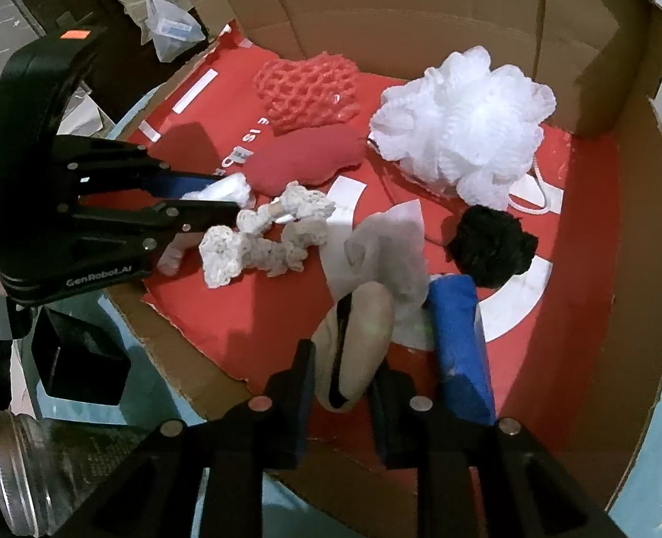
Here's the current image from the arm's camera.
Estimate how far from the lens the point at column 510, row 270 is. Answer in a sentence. In this image, the depth of the point at column 510, row 270 is roughly 11.3 cm.
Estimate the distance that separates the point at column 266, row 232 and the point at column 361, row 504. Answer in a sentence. The real-world distance between the point at column 266, row 232 and the point at column 361, row 504 is approximately 15.0 cm.
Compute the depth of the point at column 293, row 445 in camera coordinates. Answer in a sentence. The camera is separated from the point at column 293, row 445 by 6.7 cm.
